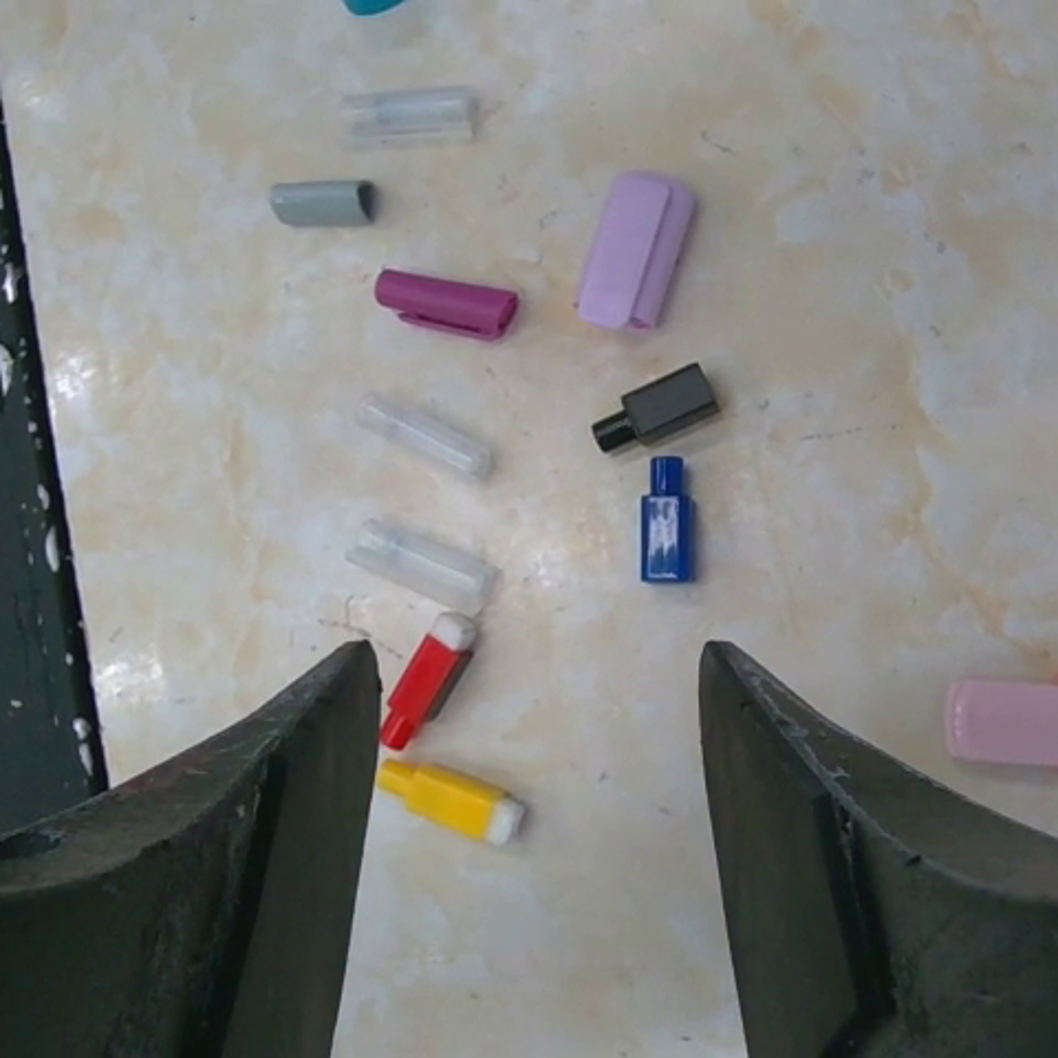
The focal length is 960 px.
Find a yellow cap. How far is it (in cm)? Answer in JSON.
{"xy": [450, 796], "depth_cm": 25.8}
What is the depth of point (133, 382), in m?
0.31
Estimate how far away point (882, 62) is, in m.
0.26
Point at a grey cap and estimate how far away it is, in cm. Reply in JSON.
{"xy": [325, 203], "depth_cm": 28.4}
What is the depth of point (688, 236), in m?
0.27
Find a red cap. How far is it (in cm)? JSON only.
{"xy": [422, 677], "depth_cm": 26.1}
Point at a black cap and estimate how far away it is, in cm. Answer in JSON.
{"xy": [655, 411], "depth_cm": 25.0}
